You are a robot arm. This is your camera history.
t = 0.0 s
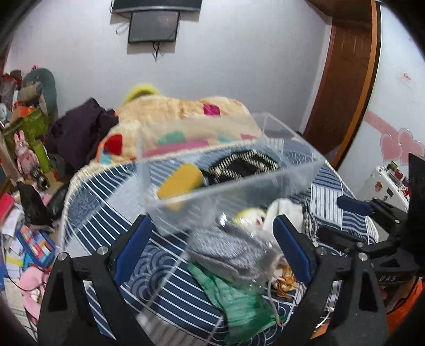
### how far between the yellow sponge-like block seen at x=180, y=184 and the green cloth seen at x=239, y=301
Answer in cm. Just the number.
14.9

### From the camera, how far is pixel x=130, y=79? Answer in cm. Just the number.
111.8

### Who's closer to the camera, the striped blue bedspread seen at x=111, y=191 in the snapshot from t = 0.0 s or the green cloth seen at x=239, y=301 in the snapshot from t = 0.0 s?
green cloth

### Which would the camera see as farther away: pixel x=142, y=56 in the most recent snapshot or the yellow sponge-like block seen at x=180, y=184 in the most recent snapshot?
pixel x=142, y=56 in the most recent snapshot

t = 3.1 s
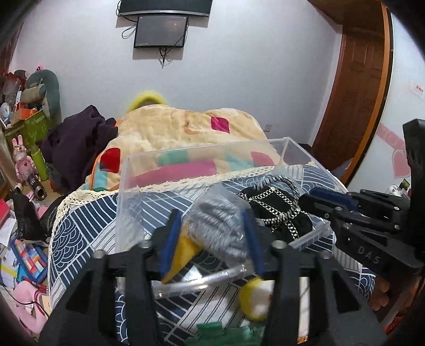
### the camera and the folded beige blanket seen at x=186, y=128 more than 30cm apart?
yes

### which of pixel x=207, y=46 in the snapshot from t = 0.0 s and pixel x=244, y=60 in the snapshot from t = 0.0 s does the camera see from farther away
pixel x=244, y=60 in the snapshot from t = 0.0 s

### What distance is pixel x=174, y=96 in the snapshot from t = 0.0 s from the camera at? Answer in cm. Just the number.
137.9

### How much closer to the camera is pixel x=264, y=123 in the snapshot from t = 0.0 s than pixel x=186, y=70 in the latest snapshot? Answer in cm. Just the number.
85.5

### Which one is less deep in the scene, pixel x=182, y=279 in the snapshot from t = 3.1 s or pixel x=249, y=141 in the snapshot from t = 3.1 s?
pixel x=182, y=279 in the snapshot from t = 3.1 s

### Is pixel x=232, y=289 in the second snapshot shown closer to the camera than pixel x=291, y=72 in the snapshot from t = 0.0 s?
yes

